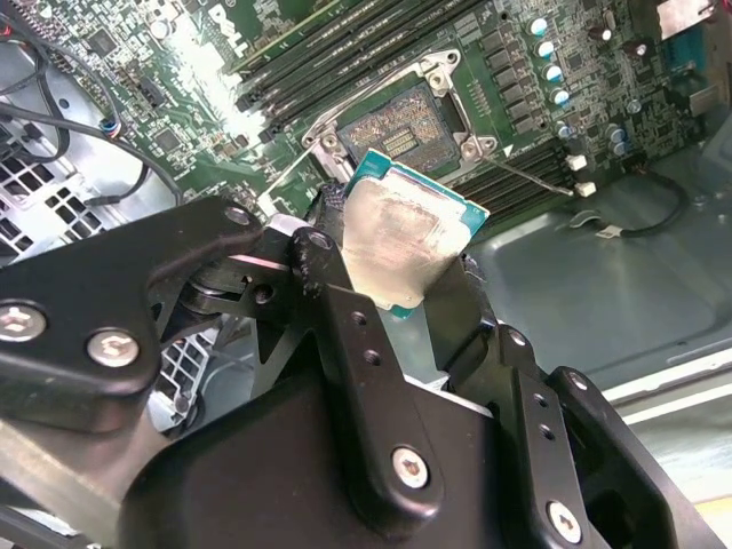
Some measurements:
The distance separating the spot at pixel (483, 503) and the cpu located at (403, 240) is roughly 3.4 inches.
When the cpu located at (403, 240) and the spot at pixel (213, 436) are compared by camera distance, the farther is the cpu located at (403, 240).
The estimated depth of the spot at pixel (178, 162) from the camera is 11.1 inches.
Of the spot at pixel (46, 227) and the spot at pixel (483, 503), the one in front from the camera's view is the spot at pixel (483, 503).
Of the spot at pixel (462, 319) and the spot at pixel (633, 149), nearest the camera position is the spot at pixel (462, 319).
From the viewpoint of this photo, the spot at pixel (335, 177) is 11.0 inches away.
